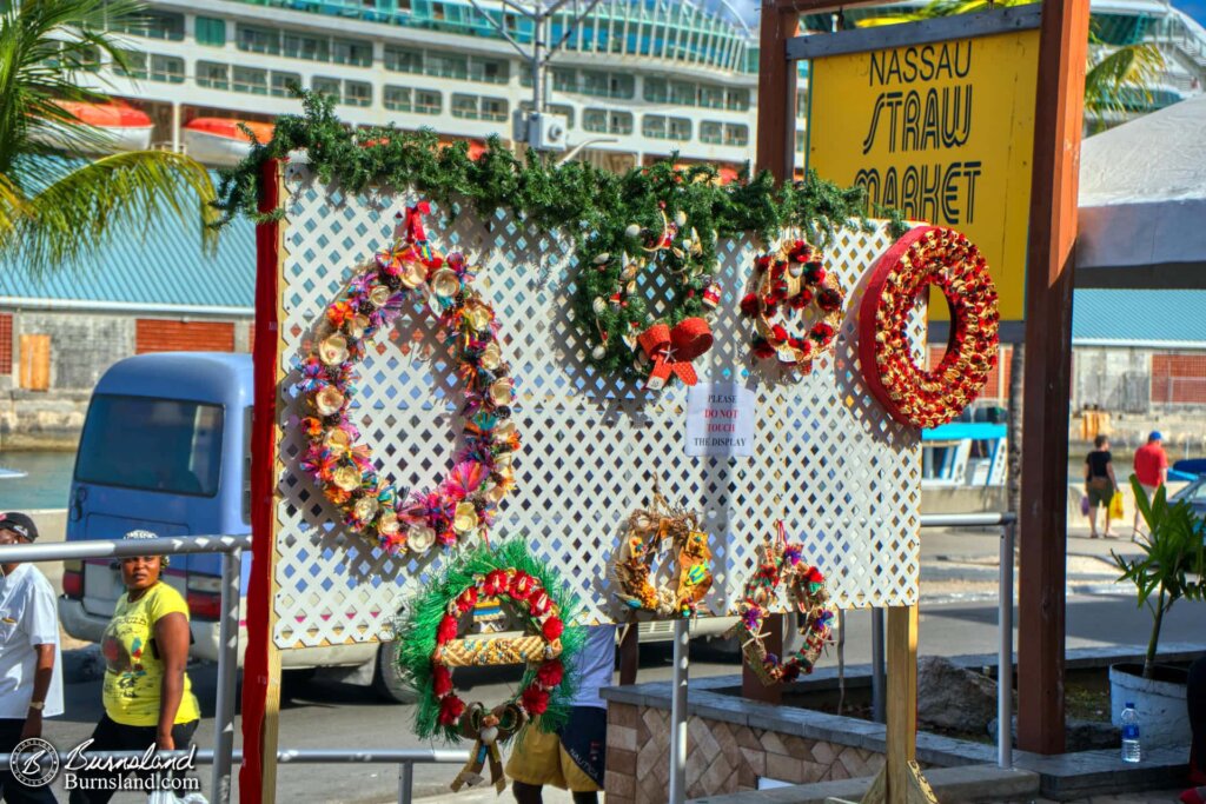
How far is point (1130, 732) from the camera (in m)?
7.29
